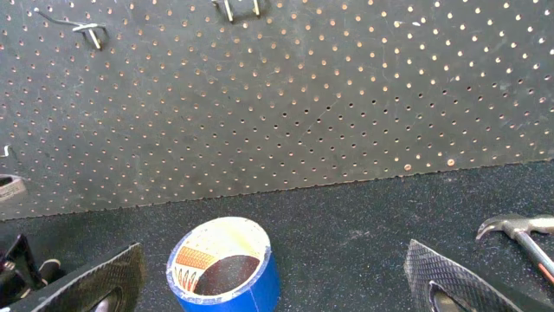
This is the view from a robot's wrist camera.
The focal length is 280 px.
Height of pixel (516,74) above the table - 4.3 inches
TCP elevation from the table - 6.0 inches
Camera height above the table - 9.0 inches
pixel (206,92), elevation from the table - 5.6 inches
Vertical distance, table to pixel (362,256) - 0.0 inches
